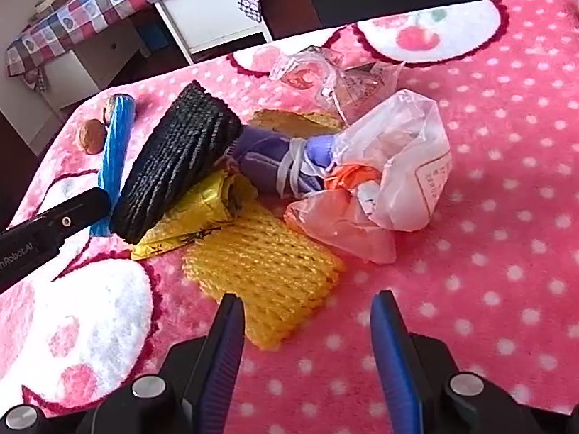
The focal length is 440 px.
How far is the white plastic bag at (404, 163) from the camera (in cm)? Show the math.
True size ~ 5.0 cm
Edge pixels: (371, 110), (433, 210)
Size in pixels = sqrt((433 - 371)**2 + (210 - 110)**2) = 118 px
Depth = focal length * true size / size in pixels = 440 * 5.0 / 118 = 18.6 cm
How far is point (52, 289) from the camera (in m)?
0.275
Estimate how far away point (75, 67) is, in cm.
173.8
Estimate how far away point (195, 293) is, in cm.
22.8
